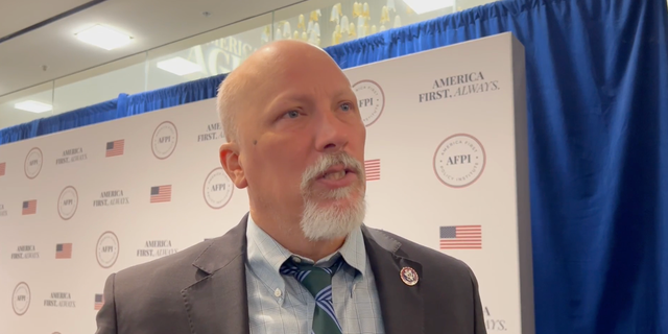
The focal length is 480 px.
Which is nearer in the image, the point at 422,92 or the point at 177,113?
the point at 422,92

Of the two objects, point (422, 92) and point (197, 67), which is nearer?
point (422, 92)

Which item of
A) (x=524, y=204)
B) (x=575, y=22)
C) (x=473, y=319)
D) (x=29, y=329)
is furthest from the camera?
(x=29, y=329)

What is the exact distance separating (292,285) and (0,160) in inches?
173

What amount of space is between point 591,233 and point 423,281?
59.0 inches

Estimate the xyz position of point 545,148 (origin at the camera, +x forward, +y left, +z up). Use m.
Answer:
(2.34, -1.02, 0.09)

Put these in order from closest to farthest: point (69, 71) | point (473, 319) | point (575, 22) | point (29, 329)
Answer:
1. point (473, 319)
2. point (575, 22)
3. point (29, 329)
4. point (69, 71)

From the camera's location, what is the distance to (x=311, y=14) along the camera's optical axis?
11.8ft

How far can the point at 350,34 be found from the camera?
3.40 metres

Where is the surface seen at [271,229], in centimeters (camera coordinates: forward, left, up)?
(106, 14, -14)

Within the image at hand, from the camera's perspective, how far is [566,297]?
7.29ft

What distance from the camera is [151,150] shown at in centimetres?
321

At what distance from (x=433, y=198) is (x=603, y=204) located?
2.55 feet

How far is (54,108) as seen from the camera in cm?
520

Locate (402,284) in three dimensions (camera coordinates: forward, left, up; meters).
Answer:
(1.04, -0.15, -0.25)

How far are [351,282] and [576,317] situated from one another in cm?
163

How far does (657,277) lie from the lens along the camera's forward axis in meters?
2.04

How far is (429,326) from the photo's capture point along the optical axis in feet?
3.30

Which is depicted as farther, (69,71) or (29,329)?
(69,71)

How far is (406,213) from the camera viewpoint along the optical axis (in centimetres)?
217

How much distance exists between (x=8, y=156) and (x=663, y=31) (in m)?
4.79

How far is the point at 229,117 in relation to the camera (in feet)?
3.70

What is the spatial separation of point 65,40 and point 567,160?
163 inches
